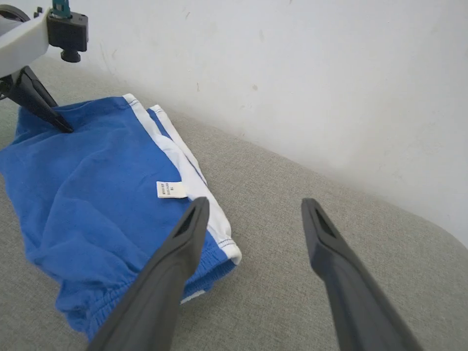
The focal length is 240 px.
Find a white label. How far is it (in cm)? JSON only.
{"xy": [171, 189], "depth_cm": 24.1}
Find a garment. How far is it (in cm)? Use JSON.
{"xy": [83, 175], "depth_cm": 22.6}
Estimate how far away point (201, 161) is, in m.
0.323
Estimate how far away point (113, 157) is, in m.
0.261
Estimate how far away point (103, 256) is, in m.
0.158
